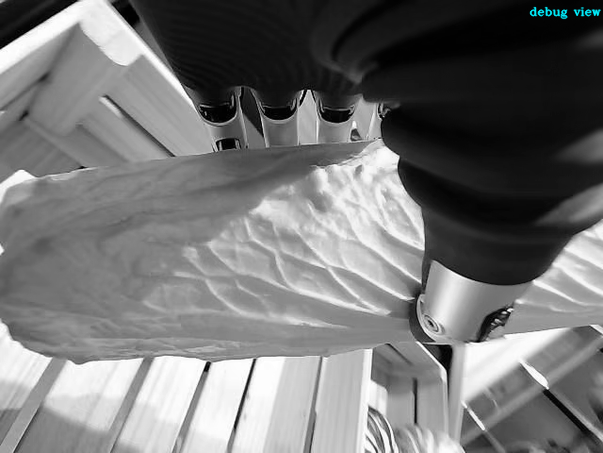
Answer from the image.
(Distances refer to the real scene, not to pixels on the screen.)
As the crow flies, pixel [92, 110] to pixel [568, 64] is 13in.
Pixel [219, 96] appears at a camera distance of 4in.
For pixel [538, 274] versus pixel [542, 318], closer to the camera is pixel [538, 274].
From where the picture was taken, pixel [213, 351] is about 5in away.
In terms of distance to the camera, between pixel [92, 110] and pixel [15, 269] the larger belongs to pixel [92, 110].
